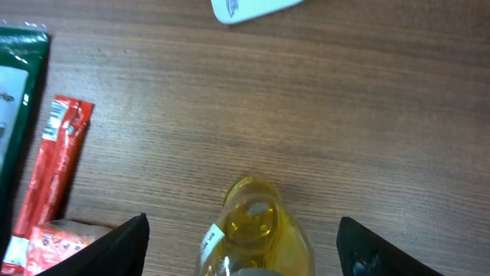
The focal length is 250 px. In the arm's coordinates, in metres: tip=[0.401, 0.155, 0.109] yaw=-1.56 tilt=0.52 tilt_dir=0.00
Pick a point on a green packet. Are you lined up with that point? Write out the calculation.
Green packet: at (24, 42)
Where the gripper would land: (242, 191)
Offset right in the image ≈ -0.196 m
Offset up in the image ≈ 0.130 m
Image right, in the arm's axes = (cos(yaw), sin(yaw)) = (cos(-1.56), sin(-1.56)) = (0.011, -1.000)
Image up, in the arm's axes = (-sin(yaw), cos(yaw)) = (1.000, 0.011)
Move = offset right · image right + offset up · image up = -0.196 · (0.011, -1.000) + 0.130 · (1.000, 0.011) = (0.128, 0.197) m
Goal = tip + move = (0.401, 0.155) + (0.128, 0.197) = (0.529, 0.352) m
Length of the move = √(0.128² + 0.197²) = 0.235 m
Lined up (within 0.02 m)? 0.235 ≥ 0.02, so no
